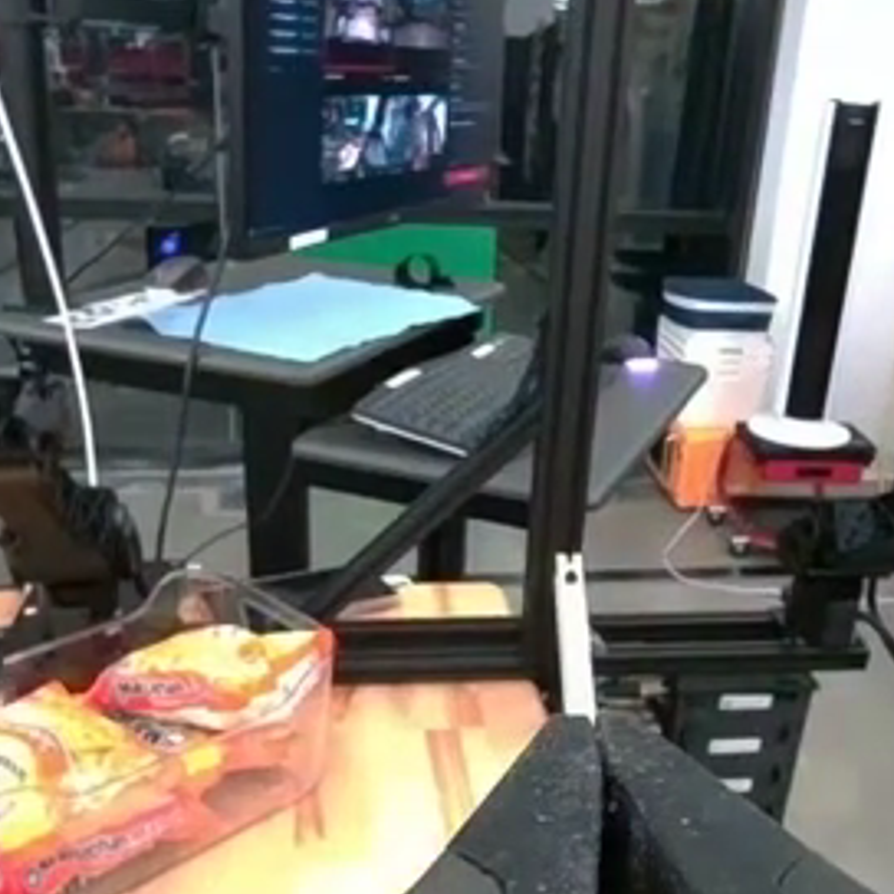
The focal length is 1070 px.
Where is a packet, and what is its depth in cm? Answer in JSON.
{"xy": [218, 678], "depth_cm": 65.5}
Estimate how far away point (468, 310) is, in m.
1.48
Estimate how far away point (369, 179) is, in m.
1.19
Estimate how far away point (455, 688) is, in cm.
85.8
